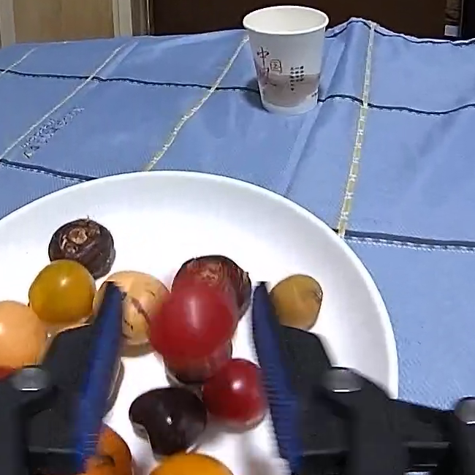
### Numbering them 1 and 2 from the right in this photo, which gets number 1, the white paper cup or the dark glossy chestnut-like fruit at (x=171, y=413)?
the white paper cup

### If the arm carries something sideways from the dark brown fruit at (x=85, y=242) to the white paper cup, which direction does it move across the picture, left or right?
right

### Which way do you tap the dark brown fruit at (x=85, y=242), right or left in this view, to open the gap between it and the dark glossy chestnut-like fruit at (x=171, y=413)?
left

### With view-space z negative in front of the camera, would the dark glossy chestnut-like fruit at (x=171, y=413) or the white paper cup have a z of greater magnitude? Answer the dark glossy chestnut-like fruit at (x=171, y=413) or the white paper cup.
the white paper cup

